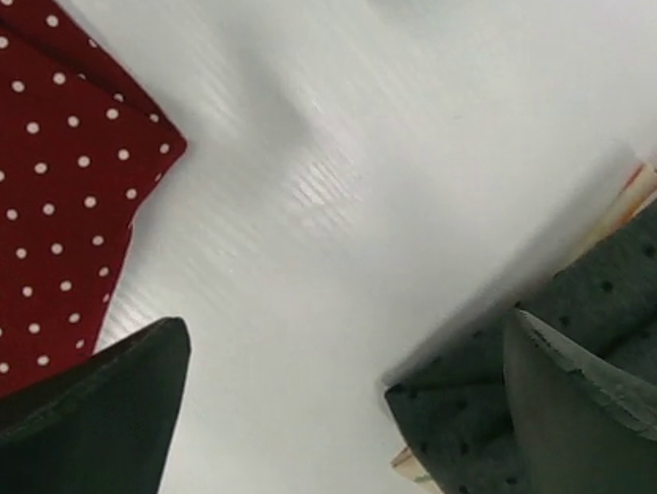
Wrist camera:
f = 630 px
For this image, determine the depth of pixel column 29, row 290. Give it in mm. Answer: 212mm
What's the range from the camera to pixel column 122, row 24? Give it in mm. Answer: 198mm
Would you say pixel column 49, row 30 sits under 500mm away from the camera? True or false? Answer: True
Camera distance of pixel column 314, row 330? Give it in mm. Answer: 256mm
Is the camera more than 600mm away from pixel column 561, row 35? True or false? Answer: False
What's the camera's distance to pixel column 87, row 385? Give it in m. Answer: 0.102m
